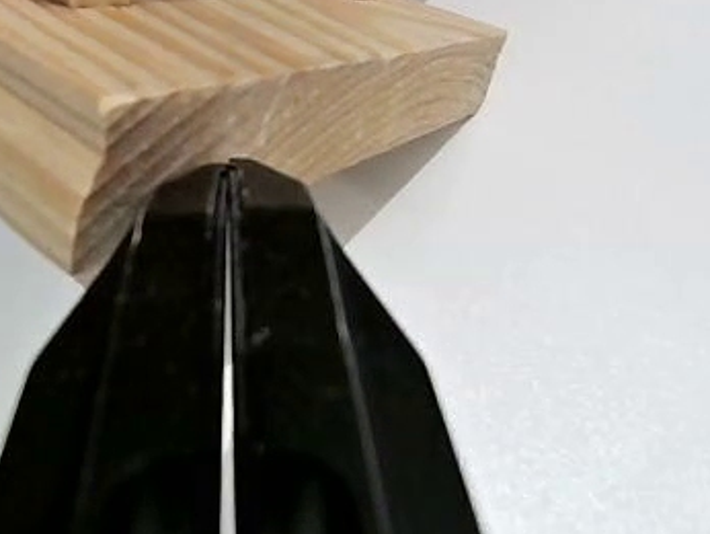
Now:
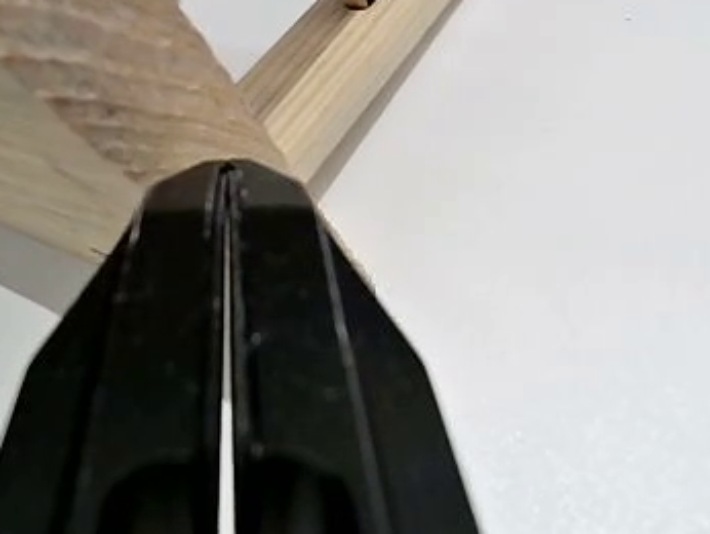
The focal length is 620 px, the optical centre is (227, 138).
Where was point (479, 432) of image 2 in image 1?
[537, 341]
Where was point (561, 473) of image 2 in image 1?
[621, 390]
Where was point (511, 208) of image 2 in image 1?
[596, 121]
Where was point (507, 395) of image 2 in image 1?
[571, 309]
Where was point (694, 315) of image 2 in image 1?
out of view
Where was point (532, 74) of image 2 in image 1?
out of view
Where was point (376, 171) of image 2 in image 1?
hidden
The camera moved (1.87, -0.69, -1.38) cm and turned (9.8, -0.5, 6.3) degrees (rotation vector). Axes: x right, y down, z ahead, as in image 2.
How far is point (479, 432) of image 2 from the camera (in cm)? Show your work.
Match in image 1: (537, 341)
Lens distortion: small
With the camera's turn undone = (537, 341) rotated by (-9.8, 0.5, -6.3) degrees = (594, 428)
Disparity in x = 594 − 479 = 115 px
Pixels from centre = 594 − 227 = 367 px
Depth = (focal length × move right − pixels from centre × move ahead) / disparity = (620 × 1.87 − 367 × (-1.38)) / 115 = (1159.4 − (-506.46)) / 115 = 1665.86 / 115 = 14.5 cm
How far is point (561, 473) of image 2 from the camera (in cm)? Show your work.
Match in image 1: (621, 390)
Lens distortion: small
With the camera's turn undone = (621, 390) rotated by (-9.8, 0.5, -6.3) degrees = (696, 475)
Disparity in x = 696 − 561 = 135 px
Pixels from centre = 696 − 227 = 469 px
Depth = (focal length × move right − pixels from centre × move ahead) / disparity = (620 × 1.87 − 469 × (-1.38)) / 135 = (1159.4 − (-647.22)) / 135 = 1806.62 / 135 = 13.4 cm
